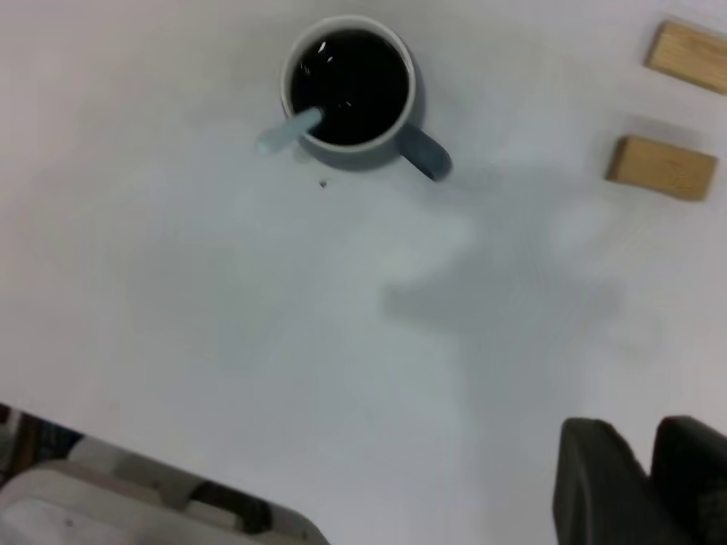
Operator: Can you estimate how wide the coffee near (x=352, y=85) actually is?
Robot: Around 7.0 centimeters.
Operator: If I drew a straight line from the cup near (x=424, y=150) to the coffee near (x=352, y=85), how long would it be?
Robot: Around 7.0 centimeters.
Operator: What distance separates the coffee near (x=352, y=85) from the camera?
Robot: Around 43.9 centimeters.
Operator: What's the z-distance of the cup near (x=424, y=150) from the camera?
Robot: Around 40.9 centimeters.
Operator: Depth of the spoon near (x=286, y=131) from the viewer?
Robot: Around 42.0 centimeters.
